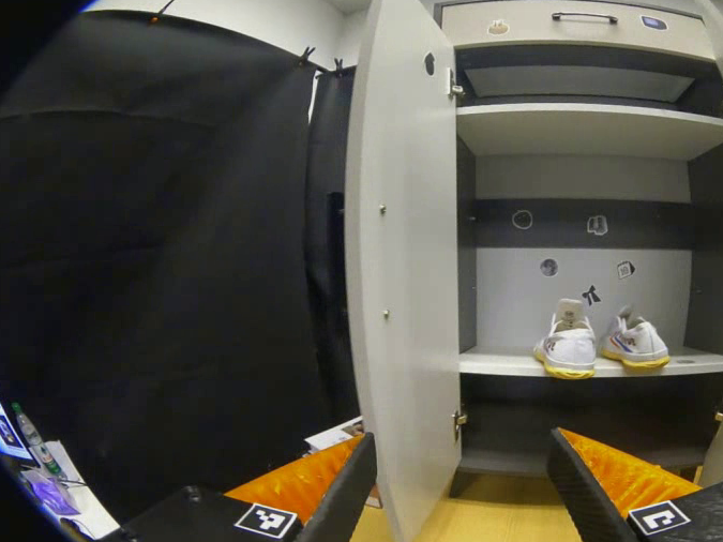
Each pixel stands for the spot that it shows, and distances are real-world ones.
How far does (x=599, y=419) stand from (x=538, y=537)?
0.279 m

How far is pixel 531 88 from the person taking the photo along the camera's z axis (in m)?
0.557

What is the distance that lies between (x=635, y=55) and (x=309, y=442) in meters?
0.975

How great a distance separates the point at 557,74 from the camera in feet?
1.555

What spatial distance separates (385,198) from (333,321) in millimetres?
802

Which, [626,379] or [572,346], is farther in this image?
[626,379]

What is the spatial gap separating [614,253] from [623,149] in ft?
0.814

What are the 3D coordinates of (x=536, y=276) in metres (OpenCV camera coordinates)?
(0.351, 0.011, 0.628)

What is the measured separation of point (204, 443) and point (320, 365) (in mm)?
494

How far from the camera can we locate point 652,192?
1.628 feet

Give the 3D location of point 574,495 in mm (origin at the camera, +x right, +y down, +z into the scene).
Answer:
(69, 94, 80)

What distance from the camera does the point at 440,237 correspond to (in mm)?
402

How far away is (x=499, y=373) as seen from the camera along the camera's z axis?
433 millimetres

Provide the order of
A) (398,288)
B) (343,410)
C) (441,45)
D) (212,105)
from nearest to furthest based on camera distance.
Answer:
(398,288) → (441,45) → (212,105) → (343,410)

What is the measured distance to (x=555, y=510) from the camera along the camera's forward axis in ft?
1.168

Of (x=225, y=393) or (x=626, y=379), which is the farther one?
(x=225, y=393)

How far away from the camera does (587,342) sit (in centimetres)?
33.0

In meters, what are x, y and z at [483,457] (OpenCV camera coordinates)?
(0.168, 0.331, 0.432)

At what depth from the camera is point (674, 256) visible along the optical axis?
47.8 centimetres

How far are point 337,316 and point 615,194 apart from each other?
83.2 cm

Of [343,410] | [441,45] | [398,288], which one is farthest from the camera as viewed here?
[343,410]

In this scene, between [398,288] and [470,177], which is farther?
[470,177]

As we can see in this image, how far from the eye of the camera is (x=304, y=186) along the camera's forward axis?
40.49 inches
